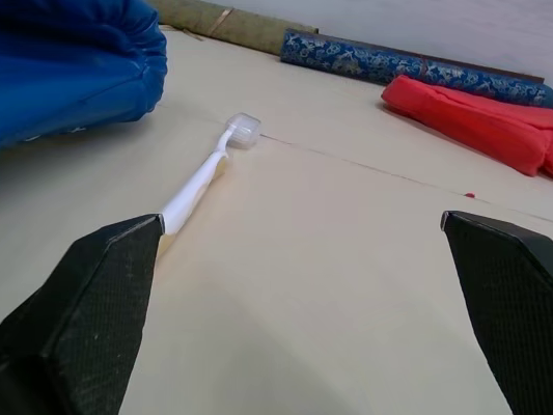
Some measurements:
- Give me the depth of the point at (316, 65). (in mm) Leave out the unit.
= 681
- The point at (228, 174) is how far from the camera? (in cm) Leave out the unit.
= 26.8
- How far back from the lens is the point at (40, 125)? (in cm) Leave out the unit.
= 20.0
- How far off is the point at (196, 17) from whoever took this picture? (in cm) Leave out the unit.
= 74.5
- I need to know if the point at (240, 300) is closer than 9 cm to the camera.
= no
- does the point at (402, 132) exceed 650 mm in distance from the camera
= no
